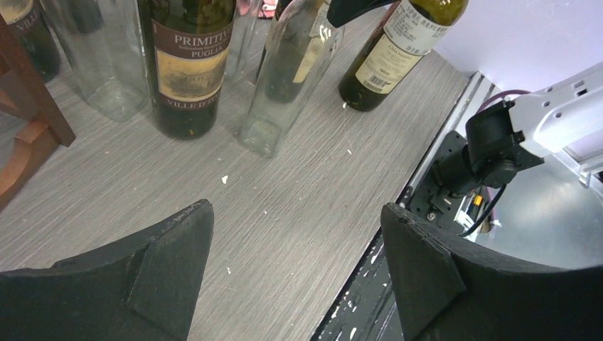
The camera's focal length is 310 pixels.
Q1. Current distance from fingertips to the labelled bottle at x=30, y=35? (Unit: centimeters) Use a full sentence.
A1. The gap between the jaw tips and the labelled bottle at x=30, y=35 is about 33.7 cm.

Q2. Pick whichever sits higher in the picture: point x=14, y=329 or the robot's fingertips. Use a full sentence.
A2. The robot's fingertips are higher in the picture.

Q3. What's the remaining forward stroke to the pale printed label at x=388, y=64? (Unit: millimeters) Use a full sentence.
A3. In the gripper's forward direction, the gap from the tips to the pale printed label at x=388, y=64 measures 282 mm.

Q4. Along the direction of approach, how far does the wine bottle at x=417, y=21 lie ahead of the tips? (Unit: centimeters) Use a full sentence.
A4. Only counting the approach direction, the wine bottle at x=417, y=21 is forward of the fingertip plane by 26.7 cm.

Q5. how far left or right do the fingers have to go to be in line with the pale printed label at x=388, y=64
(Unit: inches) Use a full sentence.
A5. The sideways correction needed to align the end effector with the pale printed label at x=388, y=64 is 4.6 in right.

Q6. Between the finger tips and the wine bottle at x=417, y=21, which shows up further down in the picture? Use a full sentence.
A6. The finger tips are further down in the picture.

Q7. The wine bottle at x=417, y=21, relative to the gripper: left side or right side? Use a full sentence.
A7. The wine bottle at x=417, y=21 is positioned to the gripper's right.

